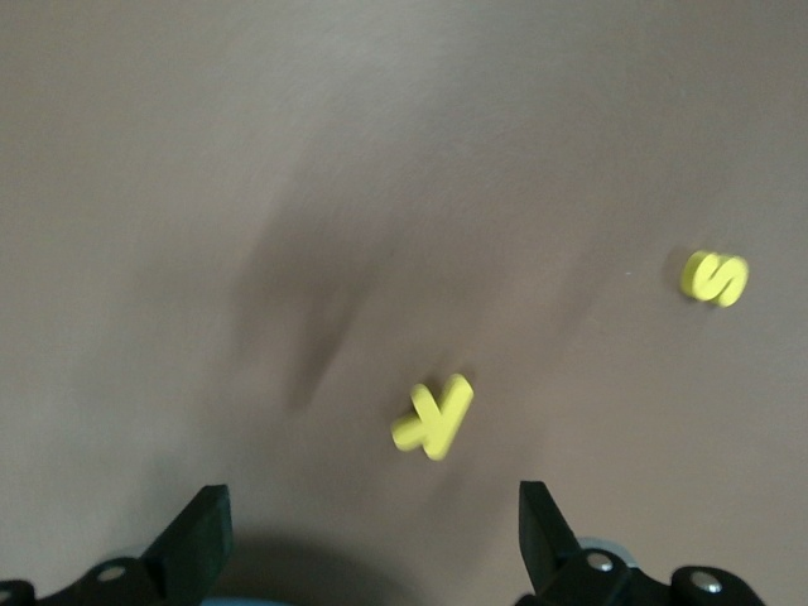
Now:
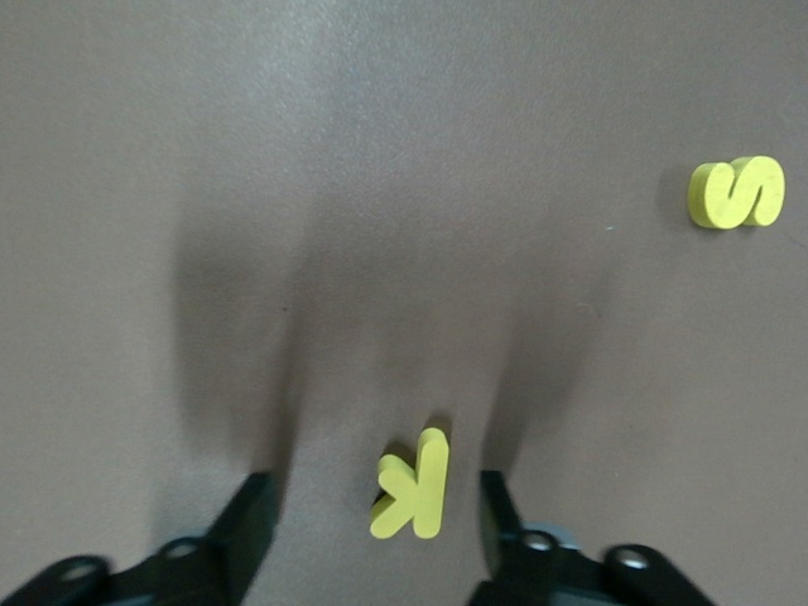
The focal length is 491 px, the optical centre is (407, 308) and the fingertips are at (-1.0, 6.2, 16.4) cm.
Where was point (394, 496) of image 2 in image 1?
[420, 417]
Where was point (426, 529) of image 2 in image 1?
[434, 450]
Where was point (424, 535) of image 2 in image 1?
[431, 455]
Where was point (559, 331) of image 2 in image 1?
[572, 334]
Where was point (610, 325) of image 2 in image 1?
[608, 340]
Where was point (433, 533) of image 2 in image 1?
[440, 455]
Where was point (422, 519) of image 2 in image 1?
[435, 442]
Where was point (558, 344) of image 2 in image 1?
[568, 343]
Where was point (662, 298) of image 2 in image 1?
[645, 334]
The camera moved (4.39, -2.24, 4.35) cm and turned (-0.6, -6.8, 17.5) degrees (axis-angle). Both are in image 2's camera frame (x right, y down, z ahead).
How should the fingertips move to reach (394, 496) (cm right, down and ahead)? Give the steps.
Same point in image 1: (420, 417)
Lens distortion: small
Without the rotation = (420, 417) rotated by (0.6, 6.8, -17.5) degrees = (510, 395)
Disparity in x = 510 − 394 = 116 px
Pixels from centre = 510 − 407 = 103 px
Depth = (focal length × move right − pixels from centre × move ahead) ÷ disparity = (491 × 4.39 − 103 × 4.35) ÷ 116 = (2155.49 − 448.05) ÷ 116 = 1707.44 ÷ 116 = 14.7 cm
Right of the camera = (x − centre x) × depth ÷ focal length = (394 − 407) × 14.7 ÷ 491 = -0.4 cm
Down from the camera = (y − centre y) × depth ÷ focal length = (496 − 308) × 14.7 ÷ 491 = 5.6 cm
Offset = (right, down, depth) − fingertips = (-0.4, 5.6, 14.7) − (-1.0, 6.2, 16.4) = (0.6, -0.6, -1.7) cm
Between the fingers? yes
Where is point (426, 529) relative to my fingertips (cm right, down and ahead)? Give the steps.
Same point in image 1: (434, 450)
Lens distortion: small
Without the rotation = (434, 450) rotated by (0.6, 6.8, -17.5) degrees = (534, 423)
Disparity in x = 534 − 426 = 108 px
Pixels from centre = 534 − 407 = 127 px
Depth = (focal length × move right − pixels from centre × move ahead) ÷ disparity = (491 × 4.39 − 127 × 4.35) ÷ 108 = (2155.49 − 552.45) ÷ 108 = 1603.04 ÷ 108 = 14.8 cm
Right of the camera = (x − centre x) × depth ÷ focal length = (426 − 407) × 14.8 ÷ 491 = 0.6 cm
Down from the camera = (y − centre y) × depth ÷ focal length = (529 − 308) × 14.8 ÷ 491 = 6.7 cm
Offset = (right, down, depth) − fingertips = (0.6, 6.7, 14.8) − (-1.0, 6.2, 16.4) = (1.6, 0.5, -1.6) cm
Between the fingers? yes
